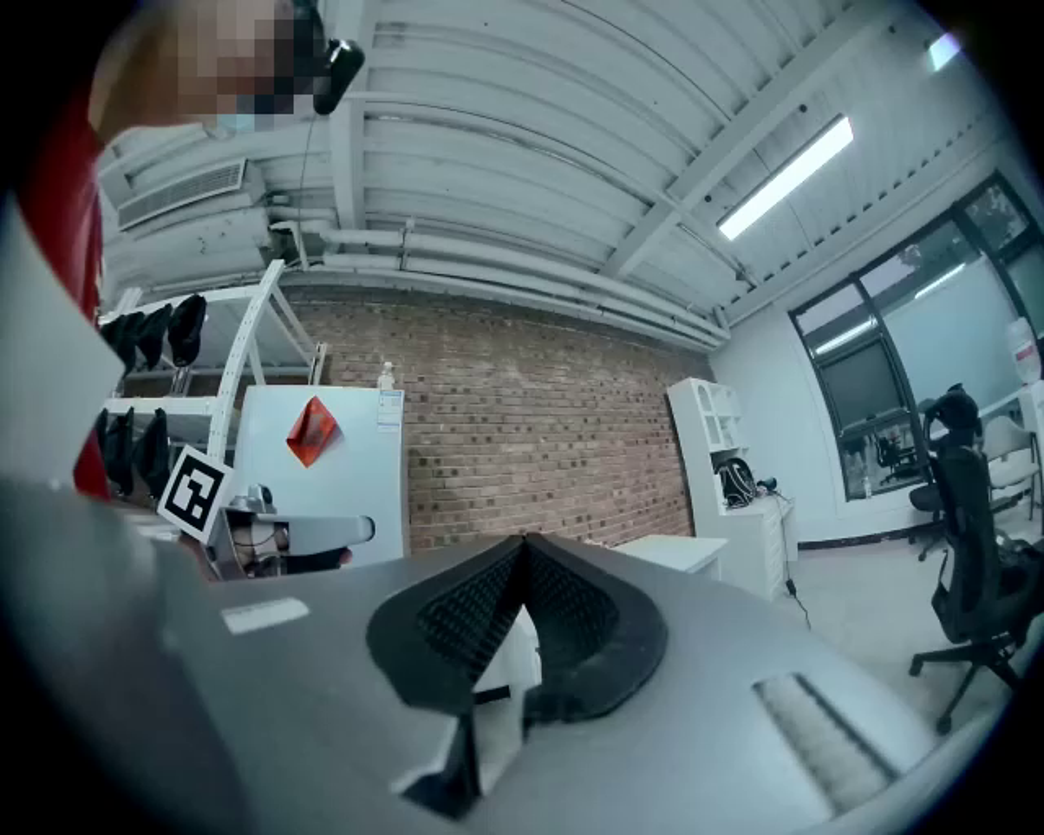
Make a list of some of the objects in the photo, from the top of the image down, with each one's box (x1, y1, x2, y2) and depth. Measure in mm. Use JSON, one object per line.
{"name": "red cloth", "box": [287, 396, 338, 468], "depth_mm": 553}
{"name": "white table", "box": [615, 535, 729, 581], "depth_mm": 991}

